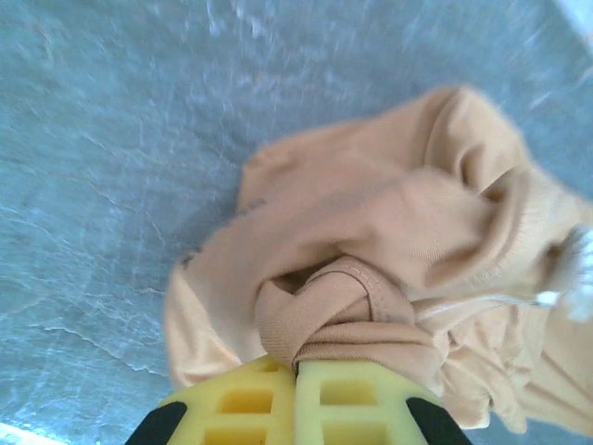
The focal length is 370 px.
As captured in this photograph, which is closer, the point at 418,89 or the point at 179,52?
the point at 179,52

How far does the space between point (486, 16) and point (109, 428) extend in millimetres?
384

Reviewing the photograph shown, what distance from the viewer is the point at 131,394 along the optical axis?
199 mm

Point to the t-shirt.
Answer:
(389,241)

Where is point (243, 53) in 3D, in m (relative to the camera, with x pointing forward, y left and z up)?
(0.215, 0.029, 0.101)

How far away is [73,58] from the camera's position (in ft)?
0.60

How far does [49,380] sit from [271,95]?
19.8cm

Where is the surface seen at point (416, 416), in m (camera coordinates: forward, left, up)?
(0.060, -0.021, -0.032)

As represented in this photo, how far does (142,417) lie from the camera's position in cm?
20.1

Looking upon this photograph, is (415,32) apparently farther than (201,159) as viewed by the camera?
Yes

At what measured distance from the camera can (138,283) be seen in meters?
0.20

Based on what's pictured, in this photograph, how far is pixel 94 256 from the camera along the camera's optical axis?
19.0cm

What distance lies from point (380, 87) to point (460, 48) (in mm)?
83

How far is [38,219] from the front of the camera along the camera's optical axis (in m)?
0.18

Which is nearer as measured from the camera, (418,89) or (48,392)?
(48,392)

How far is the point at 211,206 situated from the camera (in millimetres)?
212

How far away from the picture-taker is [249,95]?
8.56 inches

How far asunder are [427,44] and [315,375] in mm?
269
